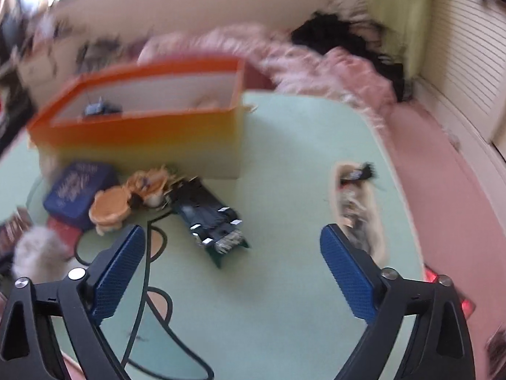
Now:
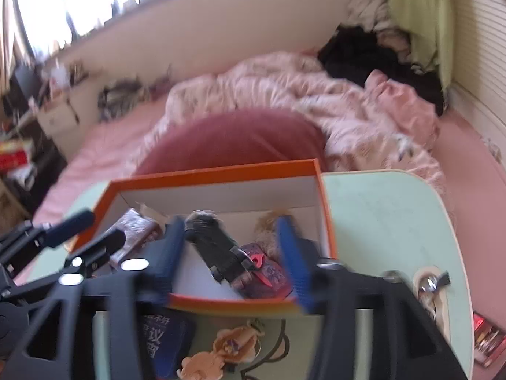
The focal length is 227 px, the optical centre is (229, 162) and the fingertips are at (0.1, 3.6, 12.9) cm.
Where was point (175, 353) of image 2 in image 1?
[92, 192]
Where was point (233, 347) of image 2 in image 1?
[143, 183]
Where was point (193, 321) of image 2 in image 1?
[117, 171]
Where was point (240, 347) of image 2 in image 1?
[149, 184]
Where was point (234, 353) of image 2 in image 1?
[143, 188]
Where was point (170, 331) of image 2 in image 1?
[95, 178]
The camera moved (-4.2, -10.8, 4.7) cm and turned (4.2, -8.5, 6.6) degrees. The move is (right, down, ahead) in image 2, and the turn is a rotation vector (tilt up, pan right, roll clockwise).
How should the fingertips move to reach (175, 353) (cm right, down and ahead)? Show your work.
Match in image 1: (92, 192)
Lens distortion: too large to triangulate
Estimated depth ≈ 13.8 cm
Right of the camera ≈ -4.6 cm
Down from the camera ≈ 16.2 cm
From the fingertips = (right, down, depth) − fingertips = (-4.6, 16.2, 13.8) − (0.1, 3.6, 12.9) = (-4.7, 12.6, 0.9) cm
If I closed now, would that point be between the fingertips? no
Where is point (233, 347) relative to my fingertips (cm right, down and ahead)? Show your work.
Match in image 1: (143, 183)
Lens distortion: too large to triangulate
Estimated depth ≈ 13.6 cm
Right of the camera ≈ 0.3 cm
Down from the camera ≈ 14.7 cm
From the fingertips = (right, down, depth) − fingertips = (0.3, 14.7, 13.6) − (0.1, 3.6, 12.9) = (0.2, 11.1, 0.7) cm
If I closed now, would that point be between the fingertips? no
